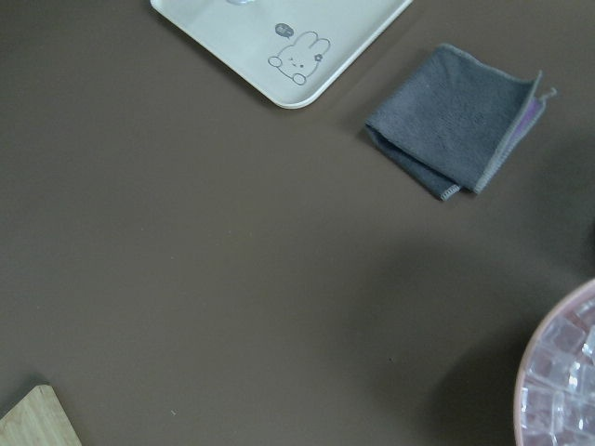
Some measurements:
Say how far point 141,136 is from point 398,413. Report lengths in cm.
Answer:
About 40.7 cm.
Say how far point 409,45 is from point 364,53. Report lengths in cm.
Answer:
About 4.8 cm.
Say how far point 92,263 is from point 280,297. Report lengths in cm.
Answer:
About 22.0 cm.
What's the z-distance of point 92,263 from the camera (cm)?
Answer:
47.2 cm from the camera.
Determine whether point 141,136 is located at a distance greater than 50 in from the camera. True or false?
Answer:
false
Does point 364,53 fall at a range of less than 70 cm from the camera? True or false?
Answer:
true
